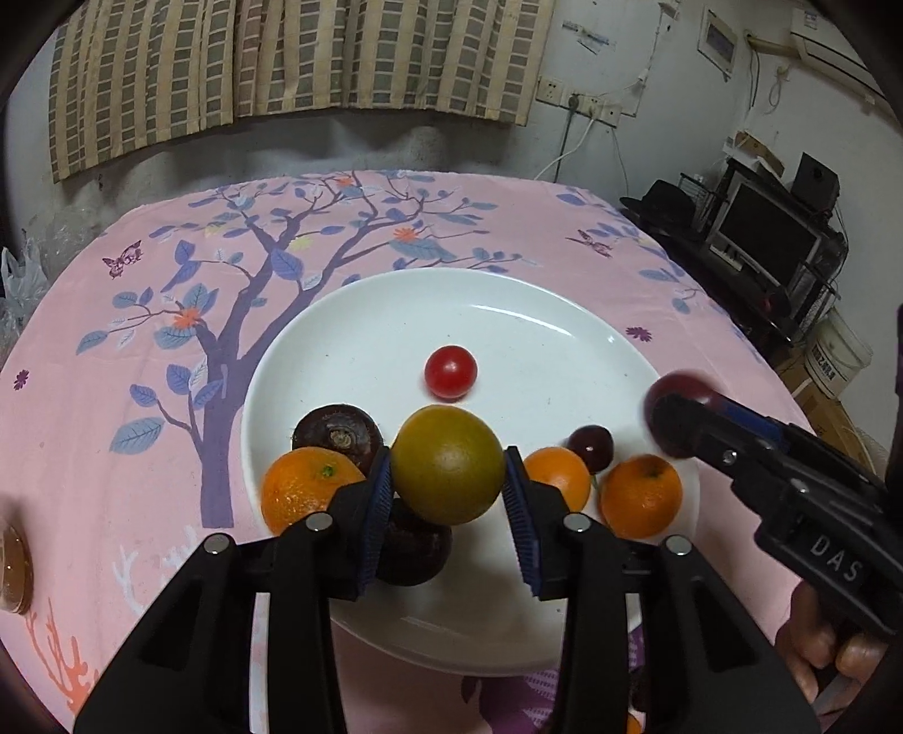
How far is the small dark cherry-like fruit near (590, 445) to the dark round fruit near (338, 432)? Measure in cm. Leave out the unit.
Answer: 12.8
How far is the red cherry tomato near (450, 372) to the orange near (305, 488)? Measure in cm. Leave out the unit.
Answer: 10.7
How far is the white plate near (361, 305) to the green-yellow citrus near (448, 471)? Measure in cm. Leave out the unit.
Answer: 15.3
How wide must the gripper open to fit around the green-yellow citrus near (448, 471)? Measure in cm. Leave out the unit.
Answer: 4.0
